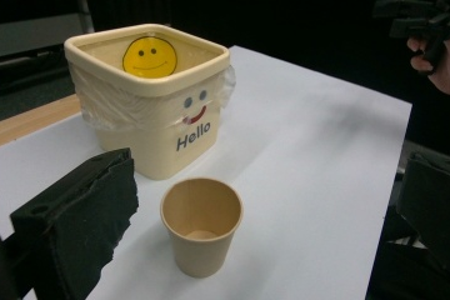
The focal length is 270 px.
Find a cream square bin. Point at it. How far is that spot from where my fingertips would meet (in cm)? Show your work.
Where the fingertips would meet: at (264, 168), depth: about 11.4 cm
Cream square bin: at (139, 114), depth: about 30.1 cm
Ahead = object depth - fingertip depth = 30.1 - 11.4 = 18.7 cm
Right of the fingertips: about -12.3 cm
Down from the fingertips: about -4.7 cm
Total distance = sqrt(ahead^2 + right^2 + down^2) = sqrt(18.7^2 + (-12.3)^2 + (-4.7)^2) = 22.9 cm
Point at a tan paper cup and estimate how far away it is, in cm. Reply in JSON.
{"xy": [201, 206], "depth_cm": 29.1}
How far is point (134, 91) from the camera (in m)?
0.279
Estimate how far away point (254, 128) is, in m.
0.494
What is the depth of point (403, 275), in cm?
30.0
